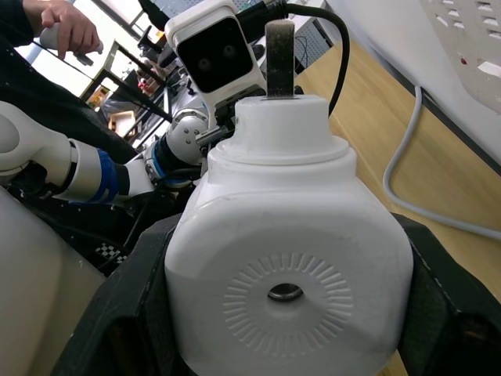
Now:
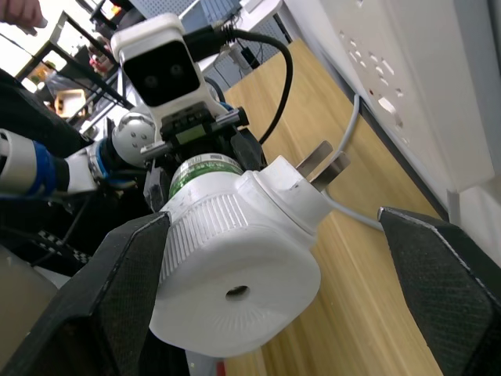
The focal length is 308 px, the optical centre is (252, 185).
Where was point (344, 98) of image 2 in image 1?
[404, 90]
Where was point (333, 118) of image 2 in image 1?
[392, 112]
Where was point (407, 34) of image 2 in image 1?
out of view
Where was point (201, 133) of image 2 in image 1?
hidden
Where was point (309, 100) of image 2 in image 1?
[363, 96]
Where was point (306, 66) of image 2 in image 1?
[356, 62]
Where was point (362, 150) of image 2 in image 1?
[429, 143]
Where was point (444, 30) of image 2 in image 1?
out of view
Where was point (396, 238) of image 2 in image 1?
on the gripper
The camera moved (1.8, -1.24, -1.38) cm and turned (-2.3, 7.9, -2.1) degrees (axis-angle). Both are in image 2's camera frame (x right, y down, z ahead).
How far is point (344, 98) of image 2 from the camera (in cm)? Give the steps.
Same point in image 1: (404, 90)
Lens distortion: small
Corrected for the turn = (404, 90) rotated by (2.3, -7.9, 2.1) degrees = (359, 87)
Disparity in x = 359 - 344 = 15 px
Pixels from centre = 359 - 252 = 107 px
Depth = (focal length * move right - pixels from centre * move ahead) / disparity = (308 * 1.8 - 107 * (-1.38)) / 15 = (554.4 - (-147.66)) / 15 = 702.06 / 15 = 46.8 cm
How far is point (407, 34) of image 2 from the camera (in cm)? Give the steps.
Same point in image 1: out of view, so can't triangulate
Depth by eye ≈ 10.4 cm
